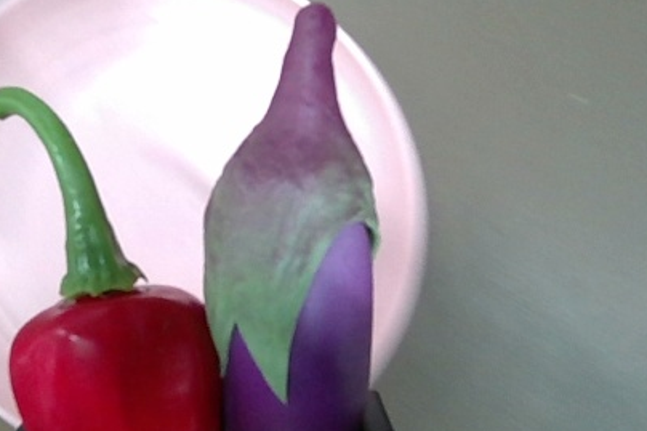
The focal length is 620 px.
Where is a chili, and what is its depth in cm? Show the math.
Position in the image: (120, 418)
Edges: (13, 344), (207, 324)
Size in pixels = √((207 - 13)² + (344 - 324)²) = 195 px
Actual size ≈ 3.8 cm
Depth = focal length · actual size / size in pixels = 620 · 3.8 / 195 = 12.1 cm
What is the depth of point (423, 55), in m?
0.249
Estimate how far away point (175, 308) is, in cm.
12.6
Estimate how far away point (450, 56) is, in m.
0.249
